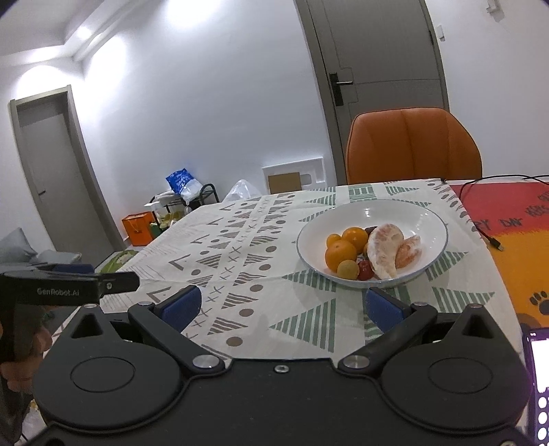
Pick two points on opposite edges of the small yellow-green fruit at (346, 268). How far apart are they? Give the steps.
True span: about 2.5 cm
Edges: (337, 267), (359, 271)
Span in the image = sqrt((359 - 337)^2 + (271 - 267)^2) = 22 px
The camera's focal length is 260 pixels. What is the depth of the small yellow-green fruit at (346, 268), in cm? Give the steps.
Depth = focal length * true span / span in the image = 260 * 2.5 / 22 = 29.5 cm
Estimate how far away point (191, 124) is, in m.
1.862
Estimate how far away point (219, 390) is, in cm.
4.6
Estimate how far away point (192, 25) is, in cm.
144.3
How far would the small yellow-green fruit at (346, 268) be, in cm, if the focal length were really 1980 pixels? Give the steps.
Depth = focal length * true span / span in the image = 1980 * 2.5 / 22 = 225.0 cm
